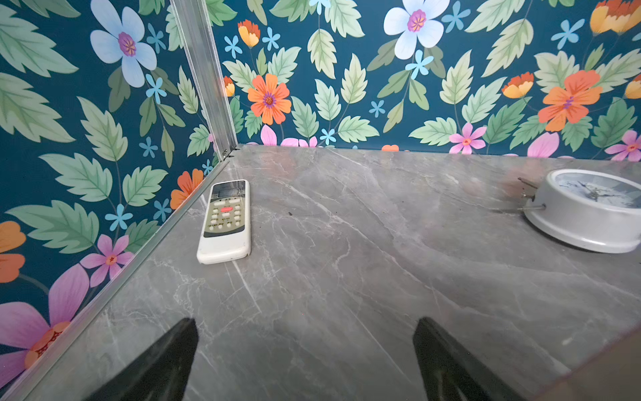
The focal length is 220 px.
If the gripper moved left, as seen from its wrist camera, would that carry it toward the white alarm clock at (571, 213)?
no

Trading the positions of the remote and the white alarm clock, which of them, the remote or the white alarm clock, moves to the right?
the remote

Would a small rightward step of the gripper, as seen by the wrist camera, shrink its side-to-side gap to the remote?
no

